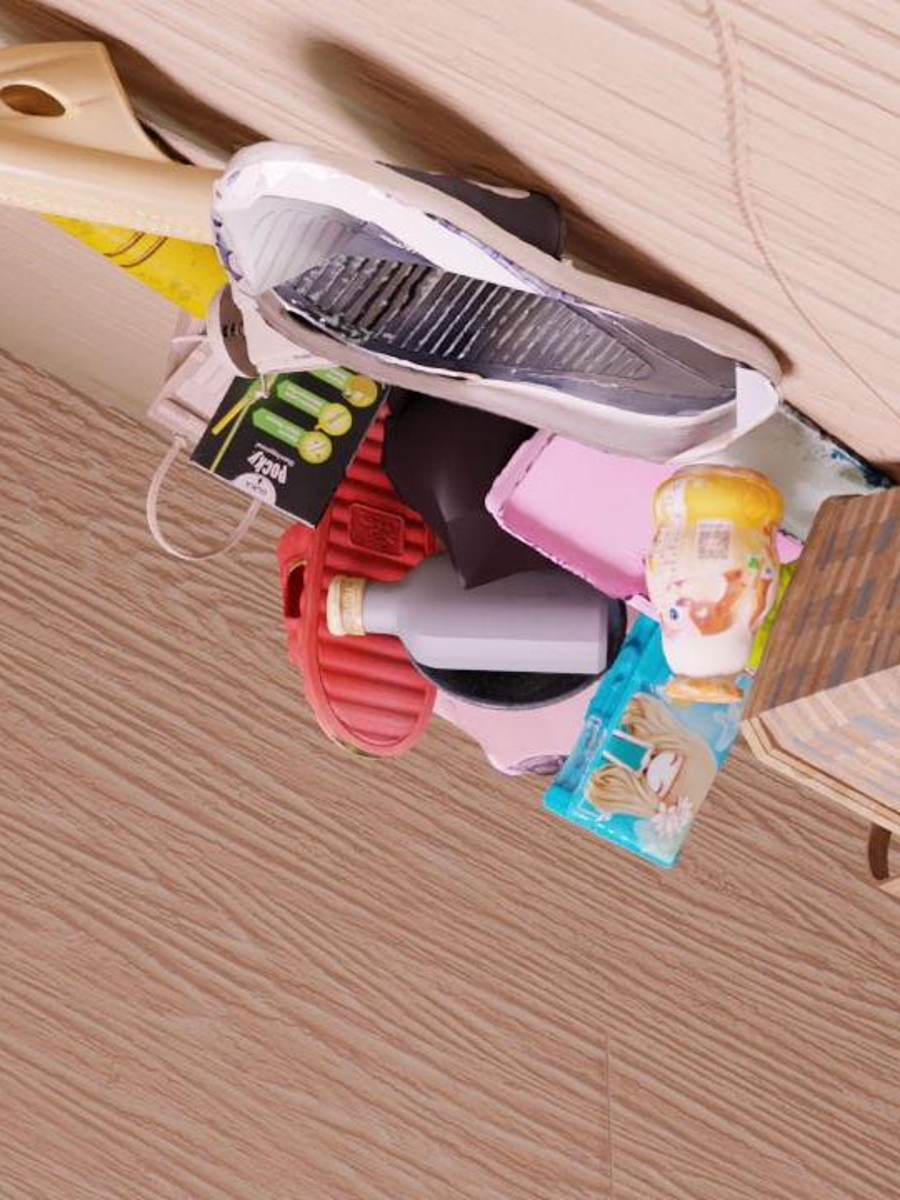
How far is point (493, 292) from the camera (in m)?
0.612
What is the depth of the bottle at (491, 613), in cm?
89.0
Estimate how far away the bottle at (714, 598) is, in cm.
71.9
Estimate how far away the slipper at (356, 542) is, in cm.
96.5
